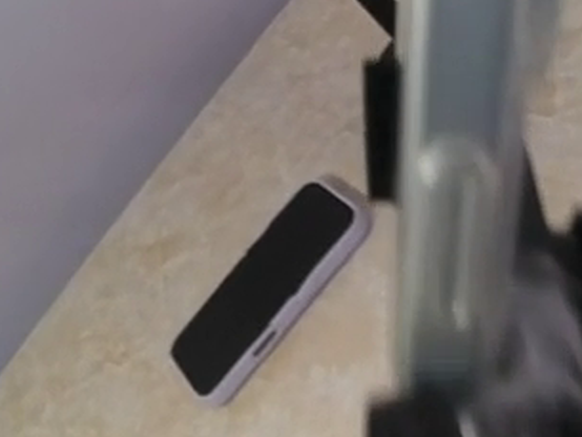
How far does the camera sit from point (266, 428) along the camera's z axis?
549 millimetres

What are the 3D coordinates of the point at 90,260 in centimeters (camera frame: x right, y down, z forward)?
(-16.5, 3.5, 80.2)

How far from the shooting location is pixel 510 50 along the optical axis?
0.075 meters

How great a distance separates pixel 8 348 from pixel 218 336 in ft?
1.066

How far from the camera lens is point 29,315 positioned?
0.853 meters

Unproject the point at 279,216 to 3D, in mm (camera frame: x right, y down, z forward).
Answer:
(-7, -1, 631)

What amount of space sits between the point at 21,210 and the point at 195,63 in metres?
0.197

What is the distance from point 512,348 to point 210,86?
78.8 cm

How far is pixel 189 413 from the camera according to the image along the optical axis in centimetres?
60.3

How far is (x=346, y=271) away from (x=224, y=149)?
0.699 ft

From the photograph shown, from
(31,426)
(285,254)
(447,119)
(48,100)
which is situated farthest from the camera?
(48,100)

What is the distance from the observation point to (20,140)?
801 millimetres

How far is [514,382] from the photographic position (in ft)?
0.314

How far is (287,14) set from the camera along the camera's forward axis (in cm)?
81.4

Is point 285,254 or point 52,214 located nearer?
point 285,254

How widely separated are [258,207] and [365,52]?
137mm

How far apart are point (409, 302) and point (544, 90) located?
0.481m

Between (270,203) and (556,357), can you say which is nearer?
(556,357)

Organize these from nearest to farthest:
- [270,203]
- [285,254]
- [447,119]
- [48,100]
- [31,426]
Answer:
[447,119], [285,254], [270,203], [31,426], [48,100]

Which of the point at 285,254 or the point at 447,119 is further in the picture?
the point at 285,254

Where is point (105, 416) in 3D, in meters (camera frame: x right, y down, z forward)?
(-0.127, 0.136, 0.663)

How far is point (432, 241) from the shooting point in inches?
3.42

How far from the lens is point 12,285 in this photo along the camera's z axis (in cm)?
83.6
